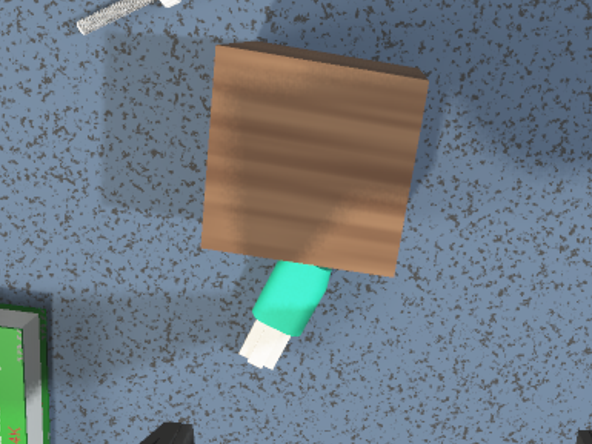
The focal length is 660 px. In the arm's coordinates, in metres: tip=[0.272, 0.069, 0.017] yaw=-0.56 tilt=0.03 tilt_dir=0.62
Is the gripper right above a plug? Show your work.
Plug: at (283, 309)
Where the gripper would land: (384, 279)
Offset right in the picture ≈ -0.030 m
Offset up in the picture ≈ -0.005 m
Picture right, in the arm's axes = (cos(yaw), sin(yaw)) = (cos(-0.56), sin(-0.56)) = (0.847, -0.531)
Picture up, in the arm's axes = (-sin(yaw), cos(yaw)) = (0.531, 0.847)
Move = offset right * picture right + offset up * picture up = -0.030 * (0.847, -0.531) + (-0.005) * (0.531, 0.847) = (-0.028, 0.012) m
Goal = tip + move = (0.272, 0.069) + (-0.028, 0.012) = (0.244, 0.081) m
Distance to move = sqrt((-0.028)^2 + 0.012^2) = 0.030 m
Lined up (within 0.02 m)? 0.030 >= 0.02, so no
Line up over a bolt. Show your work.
Bolt: at (134, 2)
Where the gripper would land: (384, 279)
Offset right in the picture ≈ -0.068 m
Offset up in the picture ≈ 0.082 m
Picture right, in the arm's axes = (cos(yaw), sin(yaw)) = (cos(-0.56), sin(-0.56)) = (0.847, -0.531)
Picture up, in the arm's axes = (-sin(yaw), cos(yaw)) = (0.531, 0.847)
Move = offset right * picture right + offset up * picture up = -0.068 * (0.847, -0.531) + 0.082 * (0.531, 0.847) = (-0.014, 0.106) m
Goal = tip + move = (0.272, 0.069) + (-0.014, 0.106) = (0.258, 0.175) m
Distance to move = sqrt((-0.014)^2 + 0.106^2) = 0.107 m
Lined up before the move (within 0.02 m)? 0.107 >= 0.02, so no
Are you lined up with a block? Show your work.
Block: at (311, 155)
Where the gripper would land: (384, 279)
Offset right in the picture ≈ -0.017 m
Offset up in the picture ≈ 0.047 m
Picture right, in the arm's axes = (cos(yaw), sin(yaw)) = (cos(-0.56), sin(-0.56)) = (0.847, -0.531)
Picture up, in the arm's axes = (-sin(yaw), cos(yaw)) = (0.531, 0.847)
Move = offset right * picture right + offset up * picture up = -0.017 * (0.847, -0.531) + 0.047 * (0.531, 0.847) = (0.011, 0.049) m
Goal = tip + move = (0.272, 0.069) + (0.011, 0.049) = (0.283, 0.118) m
Distance to move = sqrt(0.011^2 + 0.049^2) = 0.050 m
Lined up (within 0.02 m)? 0.050 >= 0.02, so no
